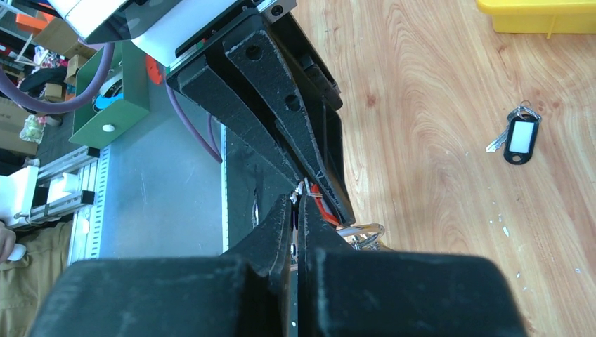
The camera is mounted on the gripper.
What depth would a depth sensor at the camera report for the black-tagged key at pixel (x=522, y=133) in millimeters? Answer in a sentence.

The range from the camera to the black-tagged key at pixel (x=522, y=133) is 280 mm.

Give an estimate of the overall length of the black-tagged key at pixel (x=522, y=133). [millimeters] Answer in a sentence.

Based on the photo, the length of the black-tagged key at pixel (x=522, y=133) is estimated at 49 mm.

